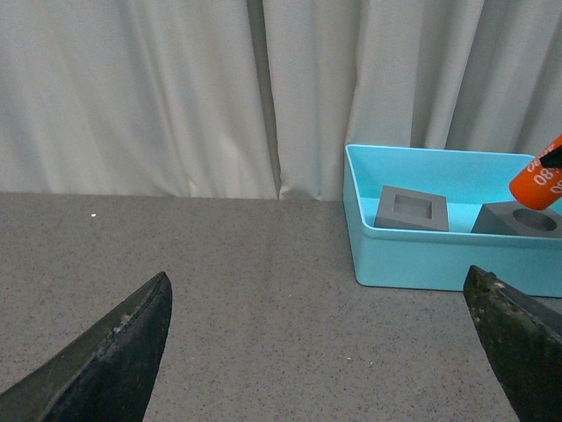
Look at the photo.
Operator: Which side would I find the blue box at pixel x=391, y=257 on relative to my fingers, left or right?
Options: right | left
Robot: right
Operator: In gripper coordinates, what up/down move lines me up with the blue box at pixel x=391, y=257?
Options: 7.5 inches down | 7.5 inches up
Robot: 7.5 inches down
